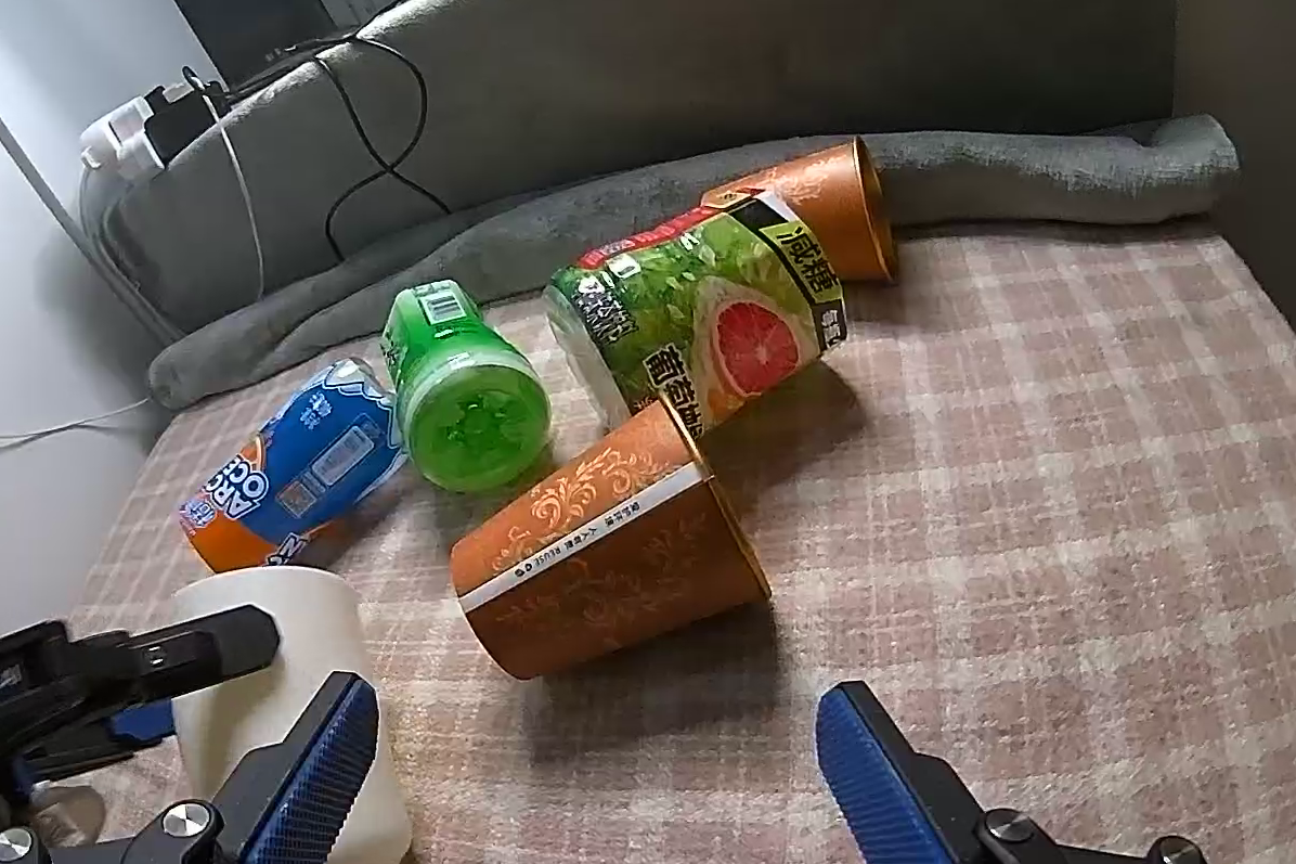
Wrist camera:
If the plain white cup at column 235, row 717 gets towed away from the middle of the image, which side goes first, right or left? Left
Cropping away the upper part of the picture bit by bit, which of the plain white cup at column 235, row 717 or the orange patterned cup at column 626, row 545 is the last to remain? The plain white cup
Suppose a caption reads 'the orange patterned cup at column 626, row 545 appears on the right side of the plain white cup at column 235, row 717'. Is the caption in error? No
